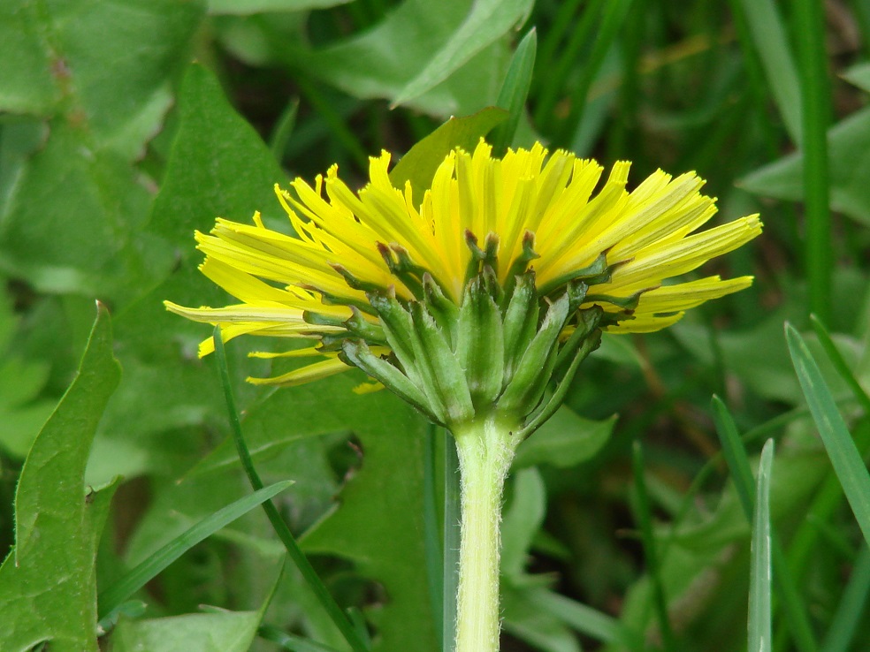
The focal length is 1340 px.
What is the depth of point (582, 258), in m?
0.082
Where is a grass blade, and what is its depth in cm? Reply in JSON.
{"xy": [651, 547], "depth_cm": 10.8}
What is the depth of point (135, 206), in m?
0.111
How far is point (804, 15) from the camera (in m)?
0.109
